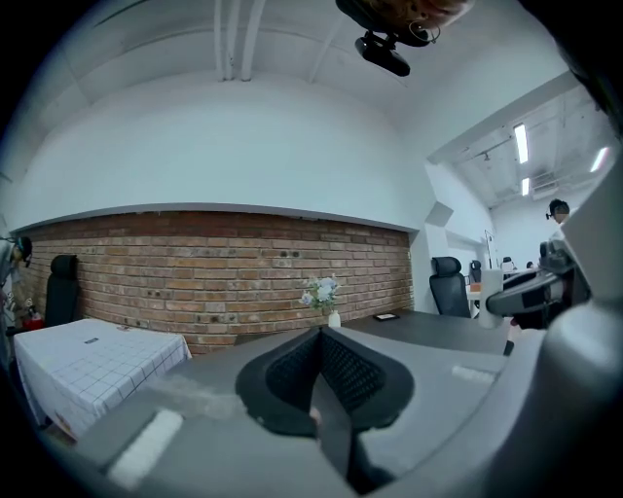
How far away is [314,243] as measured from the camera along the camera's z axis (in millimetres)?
898

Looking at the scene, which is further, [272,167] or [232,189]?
[272,167]

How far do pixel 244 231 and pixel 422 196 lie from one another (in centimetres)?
140.9

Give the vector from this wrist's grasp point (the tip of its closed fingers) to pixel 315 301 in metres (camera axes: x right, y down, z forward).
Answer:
(0.001, 0.178, 0.542)

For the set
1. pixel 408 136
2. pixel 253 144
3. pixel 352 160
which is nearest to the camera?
pixel 253 144

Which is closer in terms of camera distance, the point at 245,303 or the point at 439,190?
the point at 245,303

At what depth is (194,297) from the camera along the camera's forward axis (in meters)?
0.615

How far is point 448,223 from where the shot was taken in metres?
1.373

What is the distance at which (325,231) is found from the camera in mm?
937

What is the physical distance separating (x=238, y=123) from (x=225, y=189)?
1.717 feet

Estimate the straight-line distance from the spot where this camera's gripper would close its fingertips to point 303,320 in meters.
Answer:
0.766

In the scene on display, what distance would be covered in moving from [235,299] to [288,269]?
32.8 cm

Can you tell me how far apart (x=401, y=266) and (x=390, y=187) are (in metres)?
0.667

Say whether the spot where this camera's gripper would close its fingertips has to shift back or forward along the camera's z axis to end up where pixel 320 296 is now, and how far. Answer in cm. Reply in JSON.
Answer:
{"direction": "forward", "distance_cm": 53.7}

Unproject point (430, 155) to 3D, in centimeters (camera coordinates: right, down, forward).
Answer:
(110.0, -90.4, 101.6)

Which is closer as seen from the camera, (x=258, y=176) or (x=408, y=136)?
(x=258, y=176)

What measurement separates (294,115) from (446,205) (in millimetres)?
1464

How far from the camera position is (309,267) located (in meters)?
0.859

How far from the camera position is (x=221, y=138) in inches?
25.64

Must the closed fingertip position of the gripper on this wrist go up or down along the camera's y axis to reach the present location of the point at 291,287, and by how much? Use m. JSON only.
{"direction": "down", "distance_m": 0.153}

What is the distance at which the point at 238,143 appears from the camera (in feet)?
2.236

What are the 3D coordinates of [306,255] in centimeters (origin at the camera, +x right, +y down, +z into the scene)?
(-4.6, 2.7, 86.5)

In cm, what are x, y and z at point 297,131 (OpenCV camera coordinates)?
(-11.2, -81.0, 83.2)

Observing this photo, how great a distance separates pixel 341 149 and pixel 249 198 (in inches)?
29.53

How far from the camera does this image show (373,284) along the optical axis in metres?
0.998

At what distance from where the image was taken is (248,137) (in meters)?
0.709

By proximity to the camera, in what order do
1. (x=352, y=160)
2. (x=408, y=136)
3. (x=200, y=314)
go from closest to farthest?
(x=200, y=314)
(x=352, y=160)
(x=408, y=136)
